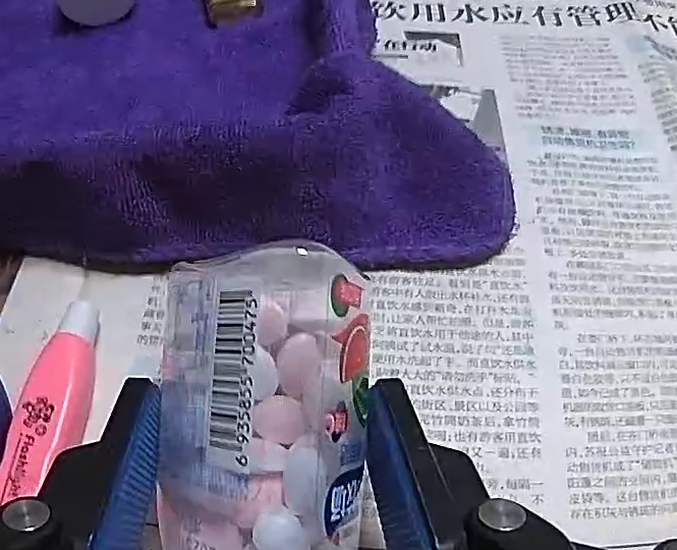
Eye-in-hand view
Q1. Please give distance of the spot at pixel <78, 404> from the spot at pixel <583, 145>. I need it in centimetres. Number only.
A1. 17.6

Q2. From the camera's point of view, is the spot at pixel <583, 145> more than 9 centimetres away?
A2. yes

Q3. distance from camera to the spot at pixel <303, 237> (centimetres)? Number only.
A3. 16.6

Q4. What is the depth value of the spot at pixel <280, 369> (centimetres)? Number only.
A4. 9.4

Q5. Estimate the camera's range to the spot at pixel <357, 48>. I need it in centimetres. Number only.
A5. 17.4

Q6. From the camera, how far is the spot at pixel <78, 404> (centimetres)? Number only.
A6. 13.8

Q7. I want to know how far the spot at pixel <157, 165> is from the camera. I need it in centimetres. Number only.
A7. 15.4

